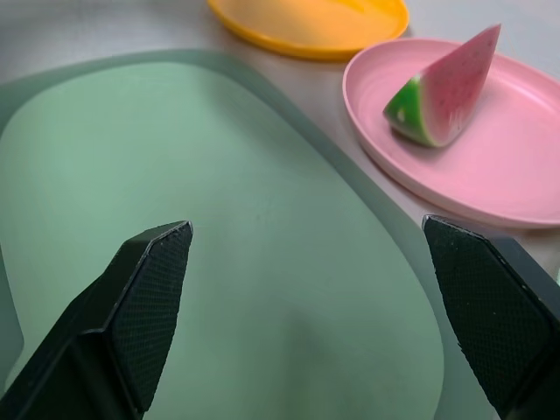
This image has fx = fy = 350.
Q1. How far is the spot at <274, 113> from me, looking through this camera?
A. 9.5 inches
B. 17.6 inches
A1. A. 9.5 inches

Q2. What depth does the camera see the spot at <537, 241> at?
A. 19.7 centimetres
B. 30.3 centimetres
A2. A. 19.7 centimetres

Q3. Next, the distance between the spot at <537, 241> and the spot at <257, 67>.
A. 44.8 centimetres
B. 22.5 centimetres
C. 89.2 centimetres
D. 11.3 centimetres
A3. B. 22.5 centimetres

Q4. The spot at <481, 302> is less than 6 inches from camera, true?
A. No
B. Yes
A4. B. Yes

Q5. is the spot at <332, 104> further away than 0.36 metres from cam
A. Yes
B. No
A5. B. No

